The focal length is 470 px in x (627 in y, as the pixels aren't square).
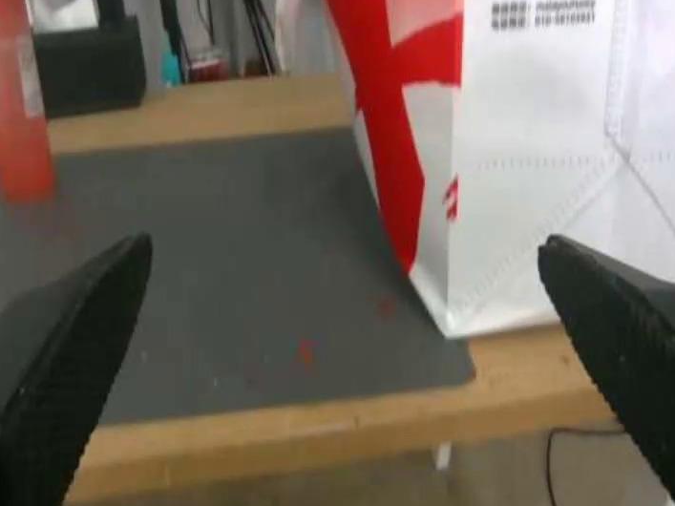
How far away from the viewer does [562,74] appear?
0.907 feet

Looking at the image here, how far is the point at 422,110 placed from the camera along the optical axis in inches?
11.67

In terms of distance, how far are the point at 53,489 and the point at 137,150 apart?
579 millimetres

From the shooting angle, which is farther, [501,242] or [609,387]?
[501,242]

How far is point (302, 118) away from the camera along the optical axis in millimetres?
677

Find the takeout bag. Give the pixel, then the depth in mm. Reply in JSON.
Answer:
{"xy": [534, 95], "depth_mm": 280}

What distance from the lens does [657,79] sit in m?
0.278

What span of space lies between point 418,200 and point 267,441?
15.4cm

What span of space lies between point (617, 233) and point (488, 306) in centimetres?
8.6

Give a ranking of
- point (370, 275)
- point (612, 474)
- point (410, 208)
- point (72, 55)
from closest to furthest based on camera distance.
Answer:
point (410, 208) → point (370, 275) → point (72, 55) → point (612, 474)

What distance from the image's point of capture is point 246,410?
287 millimetres

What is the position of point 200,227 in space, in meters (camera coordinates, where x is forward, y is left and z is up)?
(0.448, 0.136, 0.019)

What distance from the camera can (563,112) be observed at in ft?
0.927

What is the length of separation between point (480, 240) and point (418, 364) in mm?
73

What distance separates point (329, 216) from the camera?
0.463 metres

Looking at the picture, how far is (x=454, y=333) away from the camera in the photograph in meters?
0.328

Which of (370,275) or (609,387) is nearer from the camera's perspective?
(609,387)

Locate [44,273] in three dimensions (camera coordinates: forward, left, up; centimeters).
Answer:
(38.9, 25.8, -1.3)
